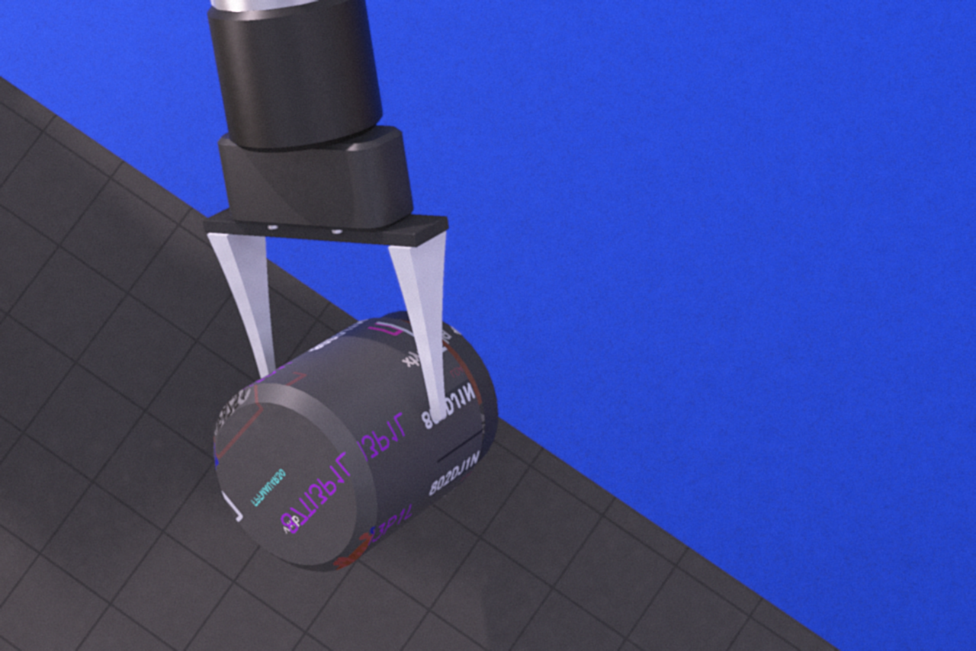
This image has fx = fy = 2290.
How far is the jar at pixel (351,442) from where the picture was taken (centimeters)?
Answer: About 92.7 centimeters
How far away from the viewer does the point at (240,107) sit (centimeters)?
Answer: About 91.8 centimeters
Which is farther out, the point at (226,11) or the point at (212,171)?
Answer: The point at (212,171)
Depth reading at the point at (477,534) (centimeters)?
Answer: About 109.2 centimeters
How far does the camera sit from the point at (319,208) (centimeters)?
Answer: About 93.5 centimeters
Tell me which of the point at (319,248) and the point at (4,274) sits nearer to the lens.
Answer: The point at (4,274)
